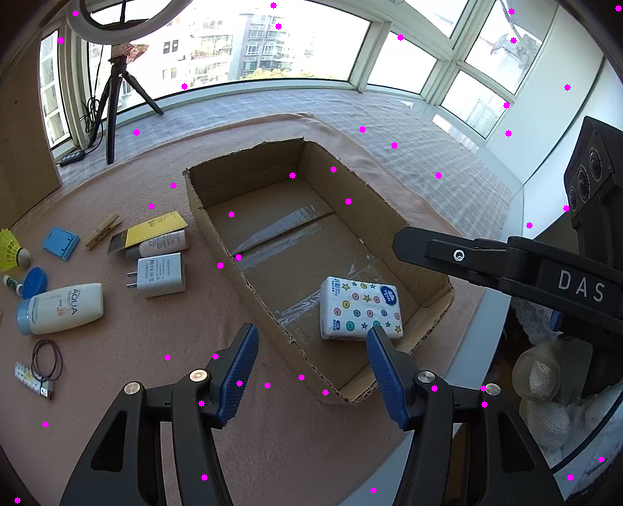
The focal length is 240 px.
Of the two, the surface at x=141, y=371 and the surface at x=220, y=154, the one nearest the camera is the surface at x=141, y=371.
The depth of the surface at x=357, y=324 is 7.7 inches.
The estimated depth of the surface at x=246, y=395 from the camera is 6.9 inches.
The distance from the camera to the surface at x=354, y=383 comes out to 7.4 inches.
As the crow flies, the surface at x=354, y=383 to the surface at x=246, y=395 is 3.7 inches.
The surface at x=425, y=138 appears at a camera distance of 24.4 inches.
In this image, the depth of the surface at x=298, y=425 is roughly 6.7 inches.
